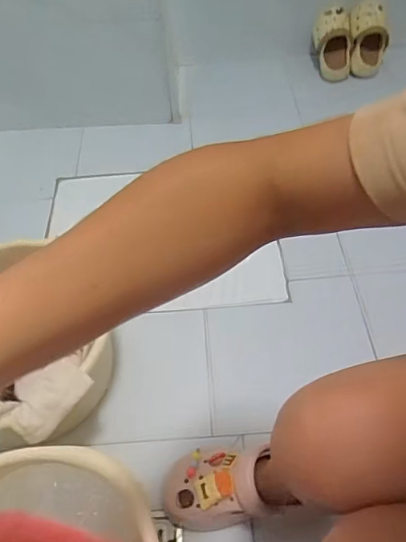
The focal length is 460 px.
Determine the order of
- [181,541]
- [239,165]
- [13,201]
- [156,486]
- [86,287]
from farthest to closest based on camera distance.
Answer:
[13,201]
[156,486]
[181,541]
[239,165]
[86,287]

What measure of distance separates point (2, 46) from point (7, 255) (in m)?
0.68

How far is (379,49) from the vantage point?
4.355 feet

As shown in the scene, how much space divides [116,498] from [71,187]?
0.81m

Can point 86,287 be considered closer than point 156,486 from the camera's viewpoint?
Yes

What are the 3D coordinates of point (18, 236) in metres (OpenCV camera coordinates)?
(-0.465, -0.087, 1.148)

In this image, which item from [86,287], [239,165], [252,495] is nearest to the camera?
[86,287]

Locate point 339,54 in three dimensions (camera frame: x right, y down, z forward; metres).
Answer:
(0.399, -0.633, 1.343)

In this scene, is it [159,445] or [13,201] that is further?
[13,201]

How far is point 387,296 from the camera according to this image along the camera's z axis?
73.8cm

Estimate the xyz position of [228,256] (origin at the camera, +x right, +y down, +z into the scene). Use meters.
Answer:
(0.015, -0.009, 0.268)

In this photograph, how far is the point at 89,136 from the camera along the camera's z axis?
1.31 meters

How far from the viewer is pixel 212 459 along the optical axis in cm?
66.3

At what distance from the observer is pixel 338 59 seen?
134.7 centimetres

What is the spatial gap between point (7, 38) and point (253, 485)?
3.841 ft

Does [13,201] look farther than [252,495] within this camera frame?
Yes

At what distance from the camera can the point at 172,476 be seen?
0.67 meters

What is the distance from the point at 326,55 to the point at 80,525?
1328 millimetres

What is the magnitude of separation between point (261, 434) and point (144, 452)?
0.642ft

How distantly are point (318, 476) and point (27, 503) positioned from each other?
448mm

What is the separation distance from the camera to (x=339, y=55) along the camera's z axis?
134.7 cm

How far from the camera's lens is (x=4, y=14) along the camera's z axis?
106.0cm

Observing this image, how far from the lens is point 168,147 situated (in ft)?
4.57
